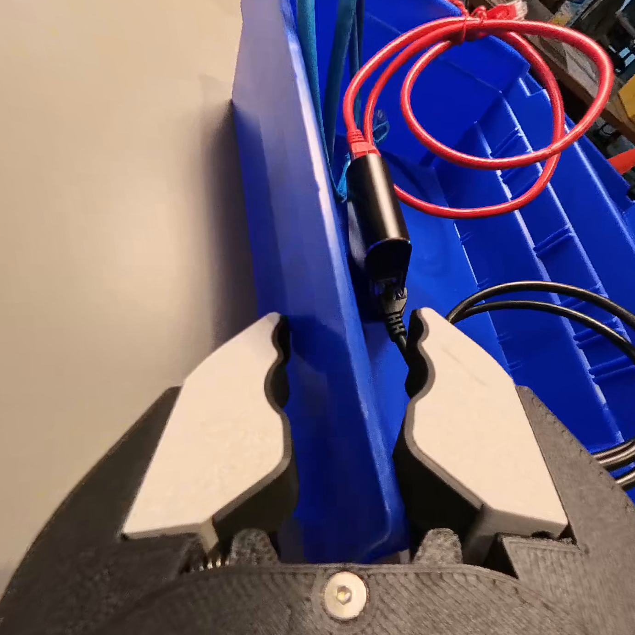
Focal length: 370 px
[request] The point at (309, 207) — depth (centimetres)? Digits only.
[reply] 11.6
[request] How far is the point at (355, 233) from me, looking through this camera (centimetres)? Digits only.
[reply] 17.5
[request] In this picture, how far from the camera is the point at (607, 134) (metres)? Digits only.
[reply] 3.807
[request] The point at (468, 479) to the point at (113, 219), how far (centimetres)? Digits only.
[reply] 19.2
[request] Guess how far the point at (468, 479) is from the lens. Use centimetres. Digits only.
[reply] 6.5
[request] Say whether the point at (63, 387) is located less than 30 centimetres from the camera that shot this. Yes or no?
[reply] Yes
